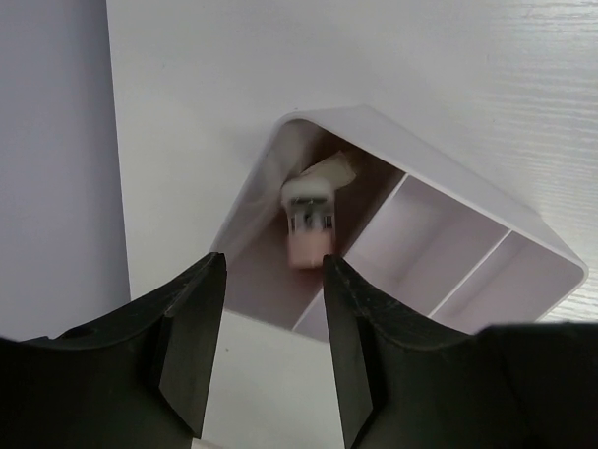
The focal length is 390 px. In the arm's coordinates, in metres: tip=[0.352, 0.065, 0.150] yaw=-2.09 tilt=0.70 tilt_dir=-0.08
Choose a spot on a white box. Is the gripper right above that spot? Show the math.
White box: pixel (256, 188)
Spot straight below the gripper: (340, 194)
Error right in the picture: about -0.010 m
Error up in the picture: about 0.026 m
Picture right, in the arm's axes = (cos(yaw), sin(yaw)) = (cos(-2.09), sin(-2.09)) = (-0.496, -0.868)
Picture up, in the arm's axes = (-sin(yaw), cos(yaw)) = (0.868, -0.496)
Move = error right * picture right + error up * picture up = -0.010 * (-0.496, -0.868) + 0.026 * (0.868, -0.496) = (0.028, -0.004) m
New position = tip + move = (0.352, 0.065) + (0.028, -0.004) = (0.380, 0.061) m
Distance to move = sqrt(0.028^2 + (-0.004)^2) = 0.028 m
Lined up (within 0.02 m)? 0.028 >= 0.02, so no
